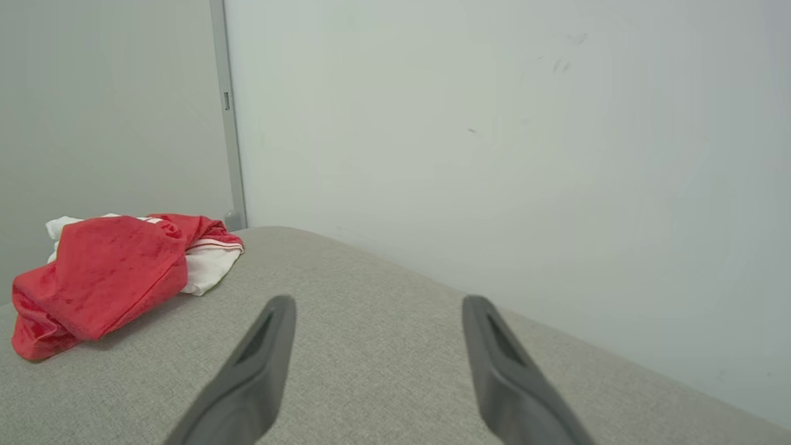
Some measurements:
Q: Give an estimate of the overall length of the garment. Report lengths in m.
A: In the real world, the longest dimension of the garment is about 0.254 meters.
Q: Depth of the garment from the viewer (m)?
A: Seen from the camera, the garment lies at a depth of 0.392 meters.
